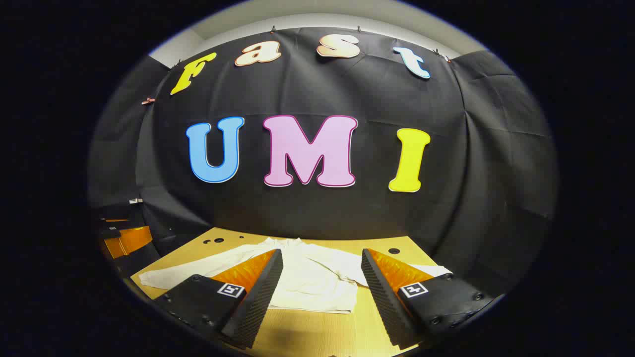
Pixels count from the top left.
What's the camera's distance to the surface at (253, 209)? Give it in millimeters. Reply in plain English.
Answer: That's 678 millimetres.
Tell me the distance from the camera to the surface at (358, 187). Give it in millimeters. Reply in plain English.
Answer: Somewhere near 644 millimetres.
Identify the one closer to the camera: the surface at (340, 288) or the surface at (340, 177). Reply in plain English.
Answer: The surface at (340, 288) is closest.
